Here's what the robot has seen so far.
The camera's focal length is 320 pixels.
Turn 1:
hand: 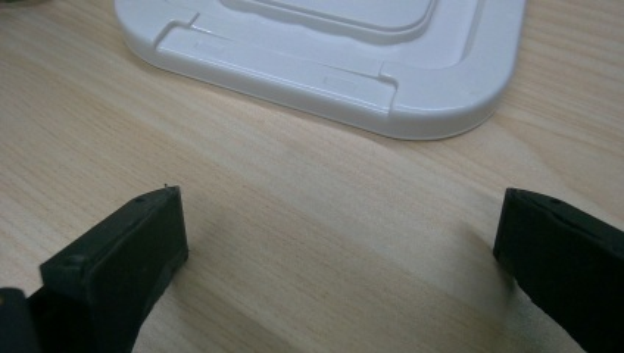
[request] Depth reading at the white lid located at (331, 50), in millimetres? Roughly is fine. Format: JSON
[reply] {"value_mm": 127}
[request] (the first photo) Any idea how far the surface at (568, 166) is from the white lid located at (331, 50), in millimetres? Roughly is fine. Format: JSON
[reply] {"value_mm": 95}
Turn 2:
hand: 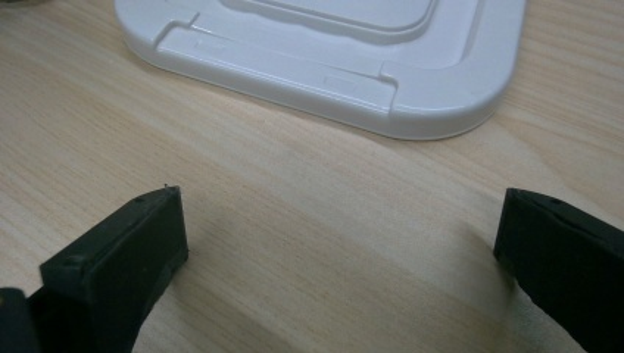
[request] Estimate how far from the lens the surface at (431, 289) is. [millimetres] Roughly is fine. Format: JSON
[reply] {"value_mm": 92}
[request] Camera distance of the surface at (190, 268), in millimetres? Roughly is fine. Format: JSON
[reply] {"value_mm": 94}
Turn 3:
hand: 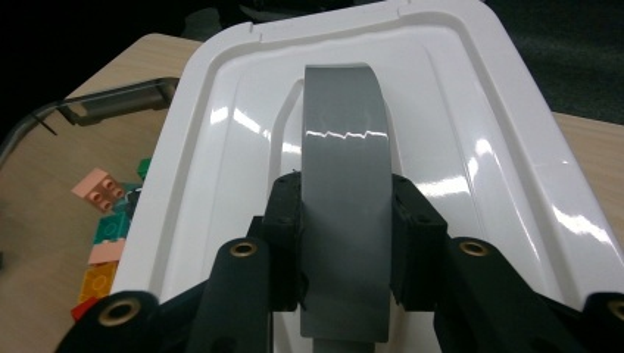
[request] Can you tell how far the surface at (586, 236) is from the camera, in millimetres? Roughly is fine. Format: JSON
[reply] {"value_mm": 94}
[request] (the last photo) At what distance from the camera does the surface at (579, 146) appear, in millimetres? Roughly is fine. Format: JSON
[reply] {"value_mm": 331}
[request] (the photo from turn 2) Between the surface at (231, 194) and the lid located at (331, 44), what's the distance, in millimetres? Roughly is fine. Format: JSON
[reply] {"value_mm": 72}
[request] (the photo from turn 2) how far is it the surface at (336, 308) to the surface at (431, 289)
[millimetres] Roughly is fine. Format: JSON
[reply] {"value_mm": 28}
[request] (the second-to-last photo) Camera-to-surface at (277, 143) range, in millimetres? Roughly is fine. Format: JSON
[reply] {"value_mm": 115}
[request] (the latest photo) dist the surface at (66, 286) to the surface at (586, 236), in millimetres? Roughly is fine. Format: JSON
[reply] {"value_mm": 408}
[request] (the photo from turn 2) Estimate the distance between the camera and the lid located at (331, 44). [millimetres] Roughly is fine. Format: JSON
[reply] {"value_mm": 129}
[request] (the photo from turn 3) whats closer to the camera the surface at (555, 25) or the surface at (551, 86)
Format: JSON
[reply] {"value": "surface at (551, 86)"}
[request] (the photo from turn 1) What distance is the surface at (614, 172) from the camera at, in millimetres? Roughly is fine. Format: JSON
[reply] {"value_mm": 109}
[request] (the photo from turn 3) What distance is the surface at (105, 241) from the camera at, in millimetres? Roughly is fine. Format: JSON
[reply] {"value_mm": 312}
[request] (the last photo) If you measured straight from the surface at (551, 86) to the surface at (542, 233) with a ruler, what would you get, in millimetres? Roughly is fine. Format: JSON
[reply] {"value_mm": 1468}
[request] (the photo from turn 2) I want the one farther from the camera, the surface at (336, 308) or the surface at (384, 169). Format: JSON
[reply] {"value": "surface at (384, 169)"}
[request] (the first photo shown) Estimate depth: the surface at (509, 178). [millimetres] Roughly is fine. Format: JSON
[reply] {"value_mm": 108}
